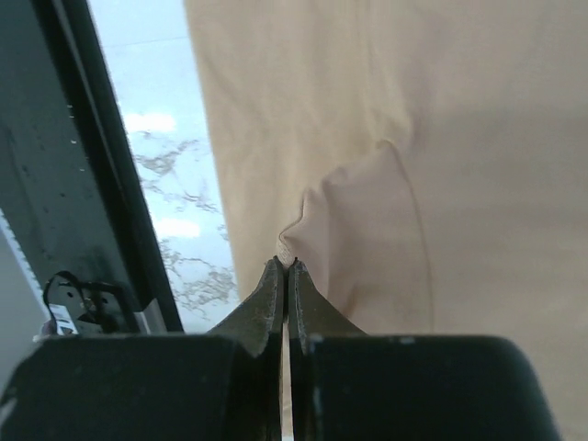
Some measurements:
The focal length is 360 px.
Operator: How do point (505, 277) and point (142, 129) compare, which is closer to the camera? Return JSON.
Robot: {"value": "point (505, 277)"}
Operator: What's the straight distance from point (92, 262) over to point (104, 140) in centimeters? No need to be exact. Return JSON.
Robot: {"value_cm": 11}
Operator: What is the true 3D distance from point (335, 333) to point (142, 129) in centimeters? No need to be exact. Return JSON.
Robot: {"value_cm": 20}
Operator: Pick the nearer of point (335, 333) and point (104, 140). Return JSON.
Robot: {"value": "point (335, 333)"}
Operator: So how far is point (53, 160) from point (240, 13) in centimeters? No need to be exact. Return JSON.
Robot: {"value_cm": 18}
Operator: How far into the scene is point (53, 160), counting from the camera in centimeters? No need to be exact. Return JSON.
Robot: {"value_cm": 26}
